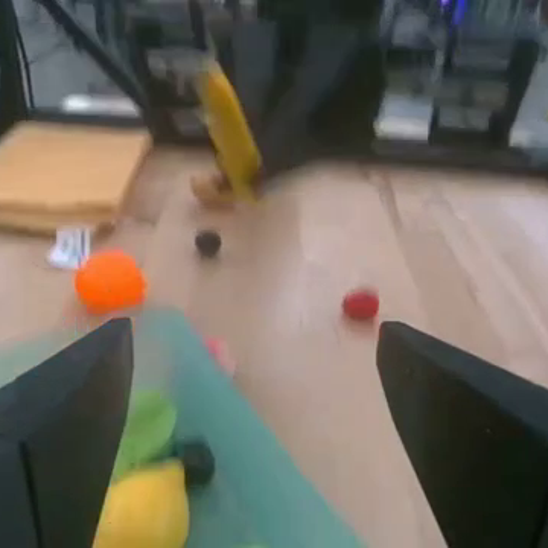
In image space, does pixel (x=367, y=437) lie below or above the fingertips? below
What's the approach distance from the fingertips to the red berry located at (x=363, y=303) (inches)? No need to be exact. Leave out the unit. 10
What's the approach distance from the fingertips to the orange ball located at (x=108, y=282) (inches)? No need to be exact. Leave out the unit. 9
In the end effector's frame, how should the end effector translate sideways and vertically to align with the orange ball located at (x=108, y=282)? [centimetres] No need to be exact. 8 to the left, then 8 down
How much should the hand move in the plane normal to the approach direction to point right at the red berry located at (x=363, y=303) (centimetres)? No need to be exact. 11 to the right, then 10 down
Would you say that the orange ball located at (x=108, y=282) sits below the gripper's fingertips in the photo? no
